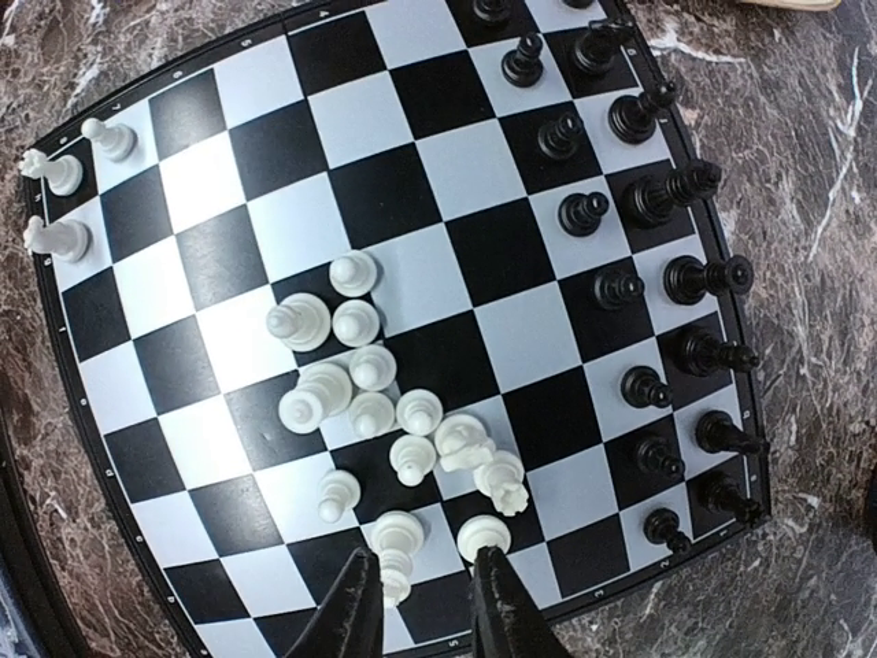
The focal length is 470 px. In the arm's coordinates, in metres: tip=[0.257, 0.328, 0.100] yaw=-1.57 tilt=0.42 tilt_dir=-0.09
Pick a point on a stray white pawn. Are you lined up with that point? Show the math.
Stray white pawn: pixel (321, 396)
Spot straight below the gripper: (421, 479)
Offset right in the picture ≈ -0.029 m
Offset up in the picture ≈ 0.032 m
Picture right, in the arm's axes = (cos(yaw), sin(yaw)) = (cos(-1.57), sin(-1.57)) = (0.001, -1.000)
Picture up, in the arm's axes = (-sin(yaw), cos(yaw)) = (1.000, 0.001)
Move = offset right × picture right + offset up × picture up = -0.029 × (0.001, -1.000) + 0.032 × (1.000, 0.001) = (0.032, 0.029) m
New position = tip + move = (0.257, 0.328) + (0.032, 0.029) = (0.289, 0.357) m
Length of the move = √(0.032² + 0.029²) = 0.043 m
Lined up (within 0.02 m)? 0.043 ≥ 0.02, so no
